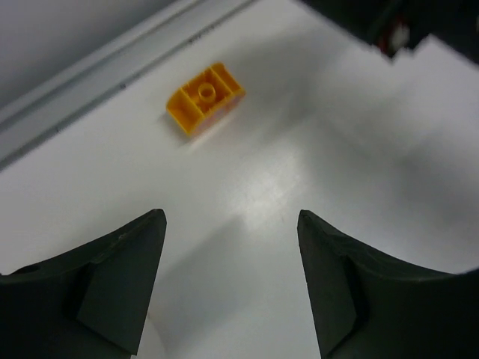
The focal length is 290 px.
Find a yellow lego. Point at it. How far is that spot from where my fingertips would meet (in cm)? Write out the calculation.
Where the fingertips would meet: at (229, 215), depth ≈ 14.9 cm
Yellow lego: at (203, 100), depth ≈ 23.3 cm
Forward = object depth - fingertip depth = 23.3 - 14.9 = 8.4 cm
Right of the fingertips ≈ -2.4 cm
Down from the fingertips ≈ -8.3 cm
Straight-line distance = √(forward² + right² + down²) = √(8.4² + (-2.4)² + (-8.3)²) = 12.1 cm
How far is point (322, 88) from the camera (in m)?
0.288
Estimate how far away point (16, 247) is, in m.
0.237
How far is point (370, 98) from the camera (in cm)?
29.3
